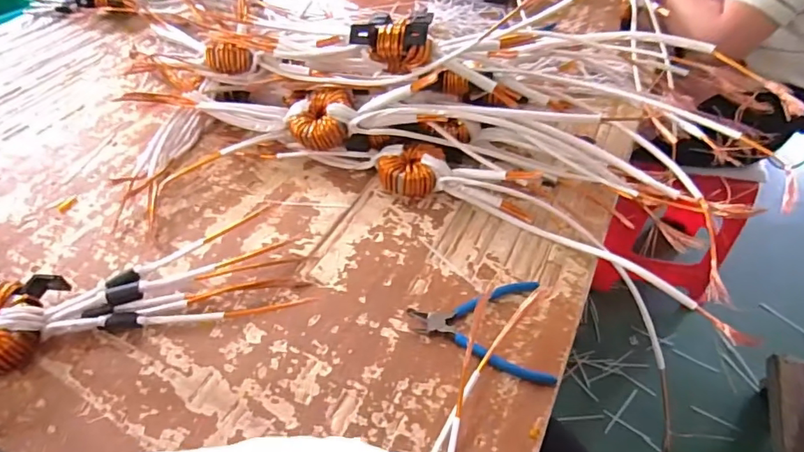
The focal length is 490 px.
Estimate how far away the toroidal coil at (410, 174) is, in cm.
66.4
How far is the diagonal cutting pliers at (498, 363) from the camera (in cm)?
51.9
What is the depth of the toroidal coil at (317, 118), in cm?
66.7
